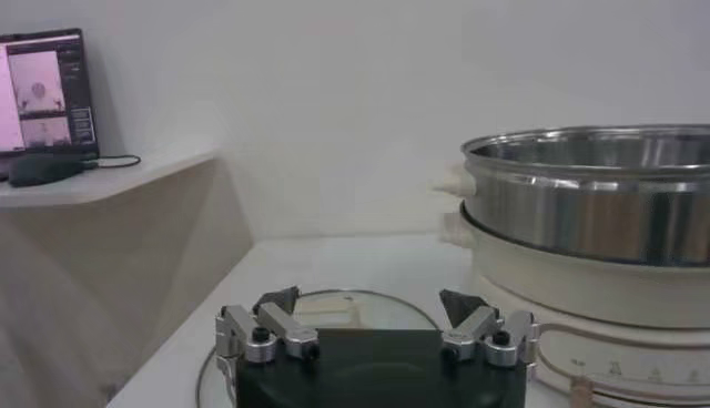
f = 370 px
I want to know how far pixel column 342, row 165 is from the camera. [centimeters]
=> 77.0
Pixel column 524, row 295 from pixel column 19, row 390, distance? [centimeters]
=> 138.1
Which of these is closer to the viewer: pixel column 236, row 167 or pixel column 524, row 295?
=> pixel column 524, row 295
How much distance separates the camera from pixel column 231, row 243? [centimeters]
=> 84.9
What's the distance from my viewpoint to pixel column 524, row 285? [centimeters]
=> 33.6
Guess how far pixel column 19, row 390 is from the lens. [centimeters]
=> 103.5
